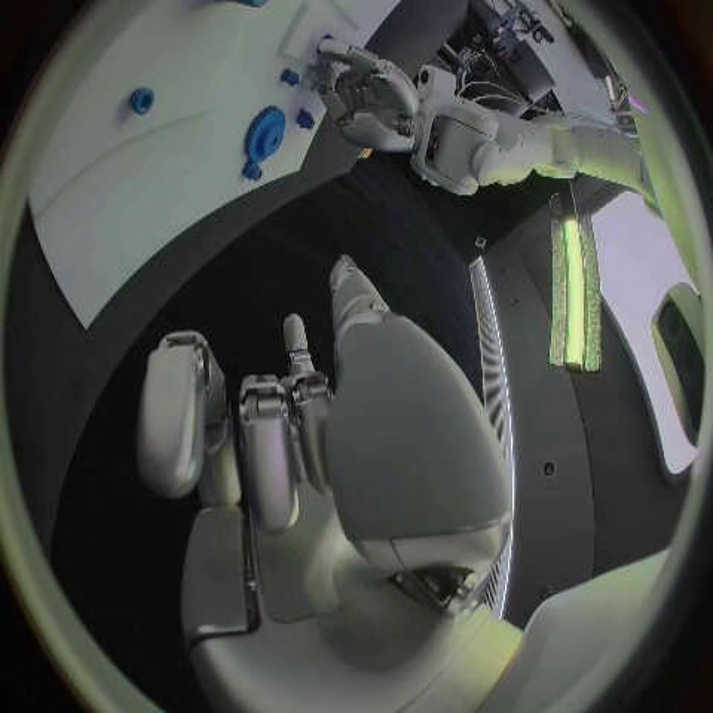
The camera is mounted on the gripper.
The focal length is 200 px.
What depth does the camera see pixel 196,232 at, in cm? ~19.6 cm.
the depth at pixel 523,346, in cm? ~128.1 cm.
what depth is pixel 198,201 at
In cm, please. ~15.9 cm.
